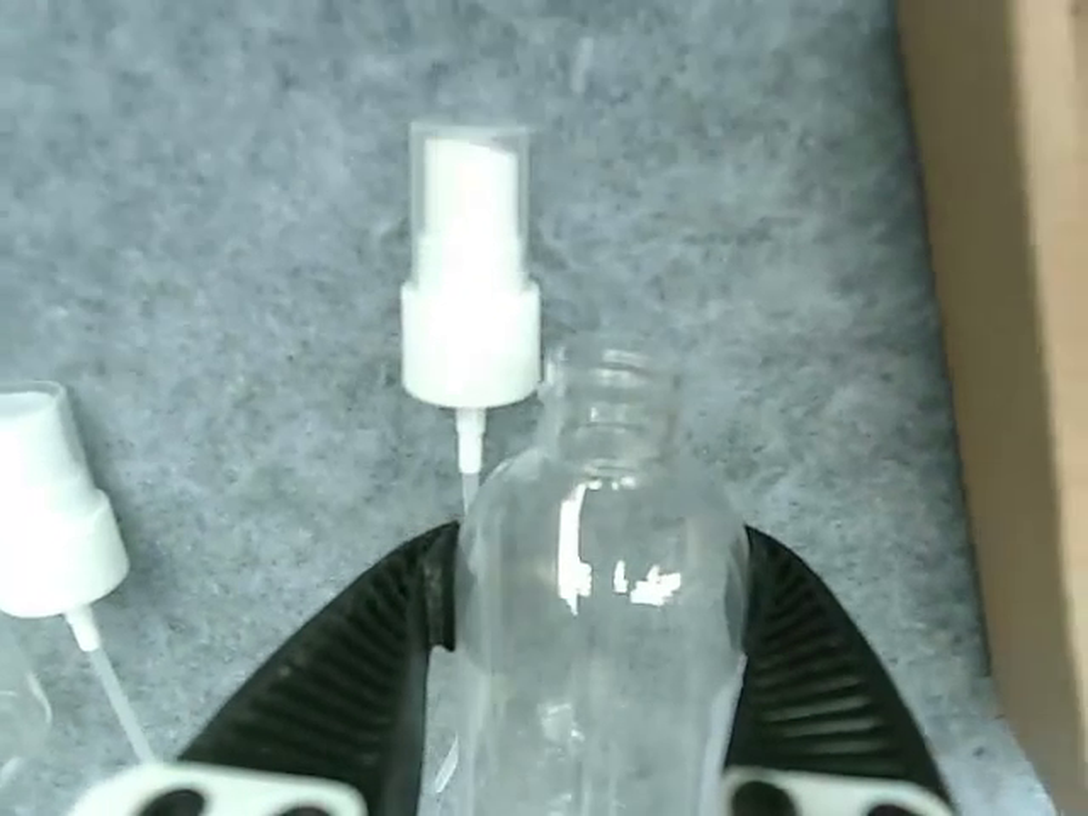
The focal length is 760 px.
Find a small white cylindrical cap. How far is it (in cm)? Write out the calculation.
Position in the image: (62, 548)
Edge pixels: (64, 391), (64, 612)
Apparent span = 612 - 391 = 221 px
Real span: about 4.2 cm
Distance = focal length * real span / apparent span = 760 * 4.2 / 221 = 14.4 cm
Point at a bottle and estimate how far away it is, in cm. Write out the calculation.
Position in the image: (602, 570)
Edge pixels: (458, 577), (747, 577)
Apparent span = 747 - 458 = 289 px
Real span: about 4.2 cm
Distance = focal length * real span / apparent span = 760 * 4.2 / 289 = 11.0 cm
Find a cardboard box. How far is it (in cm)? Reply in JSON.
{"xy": [995, 67], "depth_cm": 8.4}
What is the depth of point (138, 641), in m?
0.175
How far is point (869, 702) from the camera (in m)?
0.087
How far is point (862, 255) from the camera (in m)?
0.128
